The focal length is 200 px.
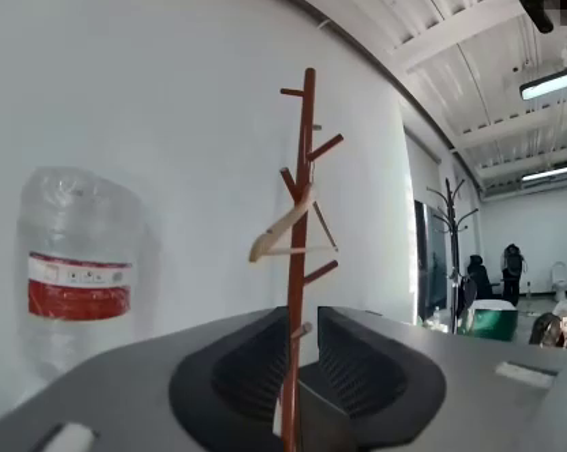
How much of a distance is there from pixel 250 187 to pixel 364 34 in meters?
1.554

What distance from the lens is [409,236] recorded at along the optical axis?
1.287m

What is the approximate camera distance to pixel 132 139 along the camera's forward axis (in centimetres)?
49.9

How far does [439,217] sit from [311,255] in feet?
7.780

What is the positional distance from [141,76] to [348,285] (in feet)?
3.731

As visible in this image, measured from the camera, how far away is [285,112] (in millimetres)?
802

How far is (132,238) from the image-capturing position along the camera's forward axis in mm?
418

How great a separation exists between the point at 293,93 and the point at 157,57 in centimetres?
51.8

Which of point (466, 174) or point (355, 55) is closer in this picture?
point (355, 55)

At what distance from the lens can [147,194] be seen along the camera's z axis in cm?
51.9

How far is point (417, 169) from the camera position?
204.6 cm

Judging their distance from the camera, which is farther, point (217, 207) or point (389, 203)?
point (389, 203)

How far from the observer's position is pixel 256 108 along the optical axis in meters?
0.728

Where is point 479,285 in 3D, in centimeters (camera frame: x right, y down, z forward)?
(293.9, 97.4, 230.4)

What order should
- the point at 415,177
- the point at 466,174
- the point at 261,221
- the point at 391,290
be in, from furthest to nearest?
the point at 466,174 → the point at 415,177 → the point at 391,290 → the point at 261,221

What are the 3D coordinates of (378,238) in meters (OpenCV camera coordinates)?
(0.521, 0.077, 1.063)

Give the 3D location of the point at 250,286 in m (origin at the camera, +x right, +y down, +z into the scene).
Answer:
(-0.109, 0.196, 0.655)

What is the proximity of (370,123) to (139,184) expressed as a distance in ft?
4.256

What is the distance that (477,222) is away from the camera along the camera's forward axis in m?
3.185

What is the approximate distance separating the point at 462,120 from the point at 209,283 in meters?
3.206

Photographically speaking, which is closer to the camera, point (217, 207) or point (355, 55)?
point (217, 207)

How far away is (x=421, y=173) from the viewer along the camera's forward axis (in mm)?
2095

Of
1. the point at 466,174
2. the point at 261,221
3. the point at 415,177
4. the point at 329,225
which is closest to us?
the point at 261,221
